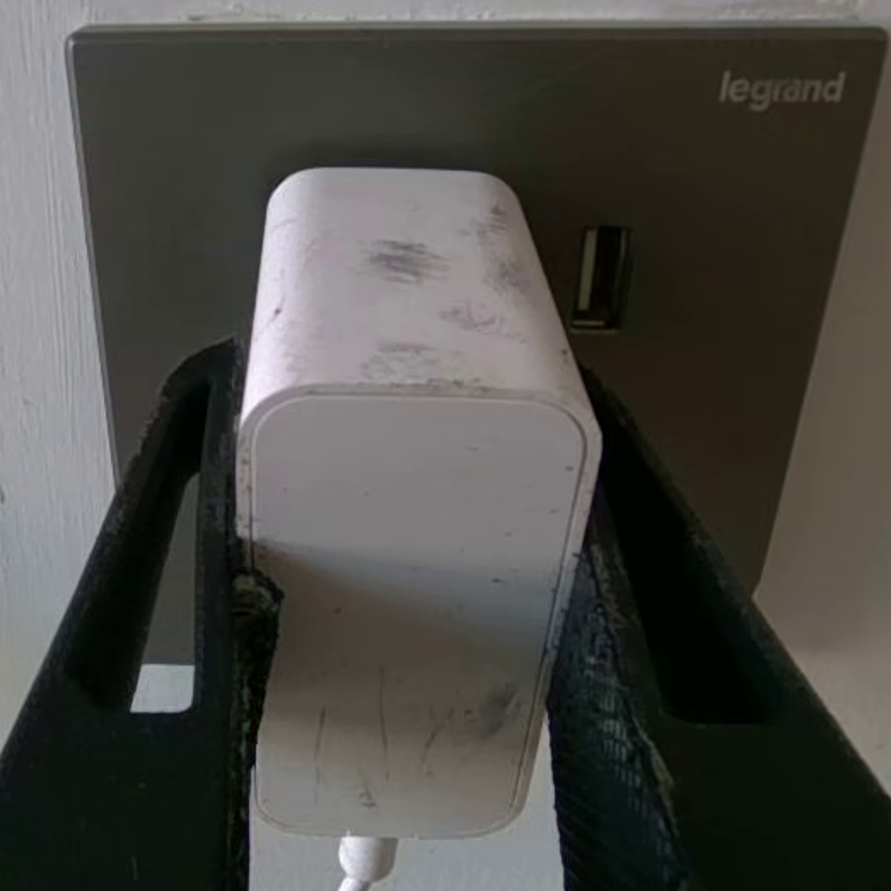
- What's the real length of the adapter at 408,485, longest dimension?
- Approximately 66mm.
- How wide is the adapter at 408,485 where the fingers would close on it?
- Approximately 28mm.
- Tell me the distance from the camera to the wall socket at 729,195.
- Approximately 114mm.
